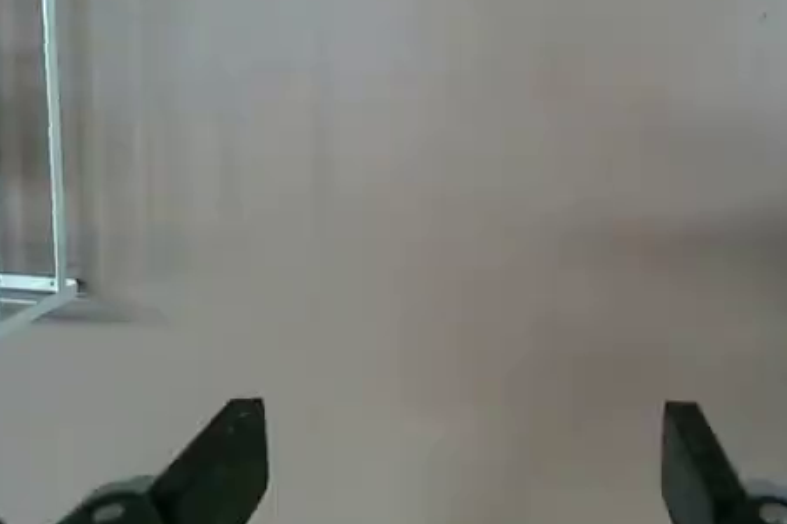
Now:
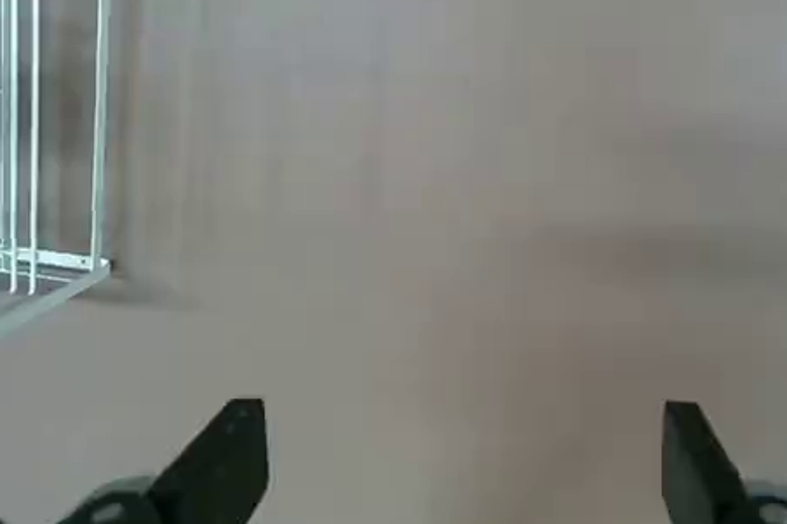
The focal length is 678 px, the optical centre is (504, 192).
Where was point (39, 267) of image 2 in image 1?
[1, 291]
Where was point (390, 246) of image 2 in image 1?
[349, 248]
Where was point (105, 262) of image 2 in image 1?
[71, 282]
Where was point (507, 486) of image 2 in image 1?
[484, 480]
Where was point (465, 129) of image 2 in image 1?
[414, 128]
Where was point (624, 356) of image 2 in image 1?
[589, 342]
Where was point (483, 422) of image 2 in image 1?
[454, 418]
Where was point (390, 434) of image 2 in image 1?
[364, 435]
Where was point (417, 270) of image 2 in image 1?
[377, 271]
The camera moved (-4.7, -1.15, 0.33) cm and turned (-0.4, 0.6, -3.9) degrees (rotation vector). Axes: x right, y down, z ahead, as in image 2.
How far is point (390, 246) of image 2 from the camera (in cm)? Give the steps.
Match in image 1: (349, 248)
Lens distortion: small
With the camera's turn undone = (349, 248) rotated by (0.4, -0.6, 3.9) degrees = (338, 232)
Parallax in x = 338 - 390 = -52 px
Pixels from centre = 338 - 504 = -166 px
Depth = (focal length * move right - pixels from centre * move ahead) / parallax = (678 * (-4.7) - (-166) * 0.33) / (-52) = (-3186.6 - (-54.78)) / (-52) = -3131.82 / (-52) = 60.2 cm
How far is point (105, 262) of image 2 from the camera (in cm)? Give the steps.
Match in image 1: (71, 282)
Lens distortion: small
With the camera's turn undone = (71, 282) rotated by (0.4, -0.6, 3.9) degrees = (56, 248)
Parallax in x = 56 - 105 = -49 px
Pixels from centre = 56 - 504 = -448 px
Depth = (focal length * move right - pixels from centre * move ahead) / parallax = (678 * (-4.7) - (-448) * 0.33) / (-49) = (-3186.6 - (-147.84)) / (-49) = -3038.76 / (-49) = 62.0 cm
